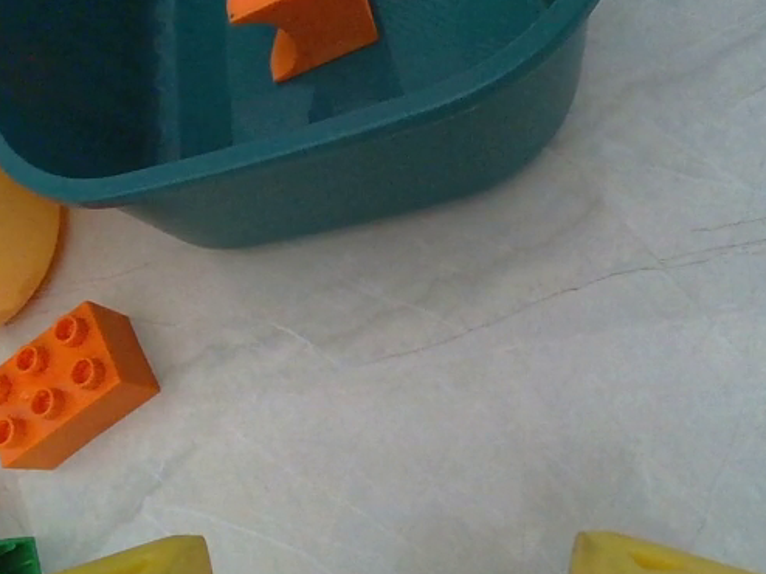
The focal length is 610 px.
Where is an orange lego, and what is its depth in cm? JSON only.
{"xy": [64, 383], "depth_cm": 18.4}
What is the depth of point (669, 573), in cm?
7.4
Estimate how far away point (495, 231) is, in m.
0.18
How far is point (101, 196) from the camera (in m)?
0.13
